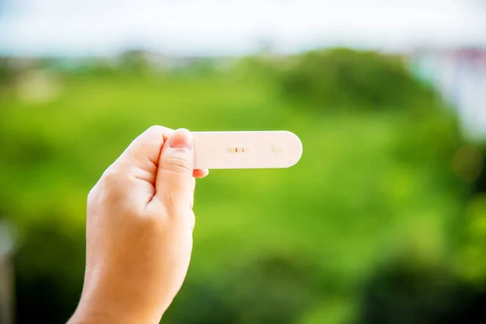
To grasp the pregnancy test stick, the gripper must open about 1 inch.
